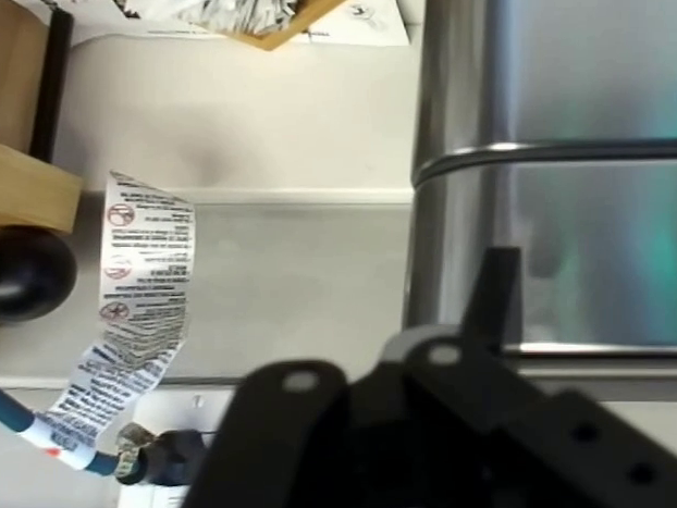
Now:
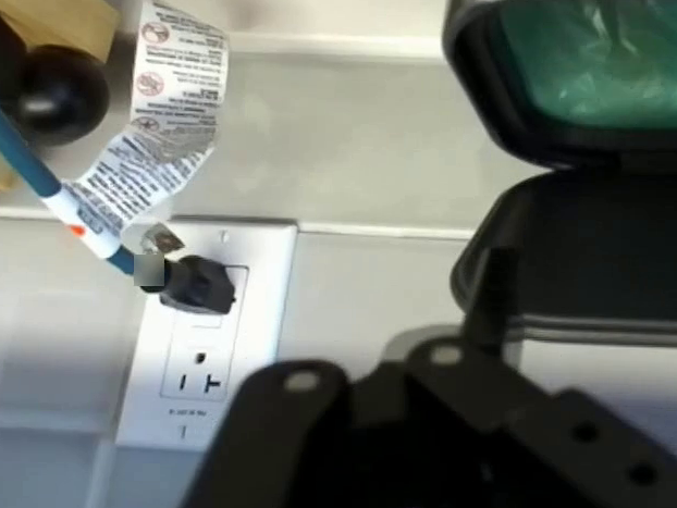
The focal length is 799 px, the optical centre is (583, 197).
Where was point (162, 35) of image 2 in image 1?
[128, 216]
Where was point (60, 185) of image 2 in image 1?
[32, 416]
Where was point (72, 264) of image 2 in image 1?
hidden
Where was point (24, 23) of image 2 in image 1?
out of view
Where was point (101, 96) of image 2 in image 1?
[69, 269]
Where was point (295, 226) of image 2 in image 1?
hidden
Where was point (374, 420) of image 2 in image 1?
on the gripper
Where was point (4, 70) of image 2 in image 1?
out of view
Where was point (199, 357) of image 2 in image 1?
out of view
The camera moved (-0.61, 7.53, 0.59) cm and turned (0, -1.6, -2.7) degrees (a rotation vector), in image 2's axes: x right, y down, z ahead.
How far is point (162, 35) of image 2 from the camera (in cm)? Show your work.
In image 1: (128, 216)
Lens distortion: small
With the camera's turn undone = (128, 216) rotated by (0, 1.6, 2.7) degrees = (157, 195)
Disparity in y = 195 - 35 = 160 px
Pixels from centre = 195 - 197 = -2 px
Depth = (focal length · move down - pixels from centre · move ahead) / disparity = (799 · 7.53 - (-2) · 0.59) / 160 = (6016.47 - (-1.18)) / 160 = 6017.65 / 160 = 37.6 cm
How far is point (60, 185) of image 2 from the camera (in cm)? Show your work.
In image 1: (32, 416)
Lens distortion: small
With the camera's turn undone = (32, 416) rotated by (0, 1.6, 2.7) degrees = (55, 387)
Disparity in y = 387 - 185 = 202 px
Pixels from centre = 387 - 197 = 190 px
Depth = (focal length · move down - pixels from centre · move ahead) / disparity = (799 · 7.53 - 190 · 0.59) / 202 = (6016.47 - 112.1) / 202 = 5904.37 / 202 = 29.2 cm
